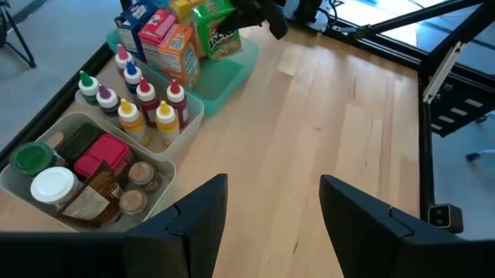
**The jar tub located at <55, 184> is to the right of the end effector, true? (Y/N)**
N

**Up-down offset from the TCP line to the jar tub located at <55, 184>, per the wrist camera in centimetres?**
9.7 down

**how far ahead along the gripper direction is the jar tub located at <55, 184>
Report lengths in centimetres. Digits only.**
16.8

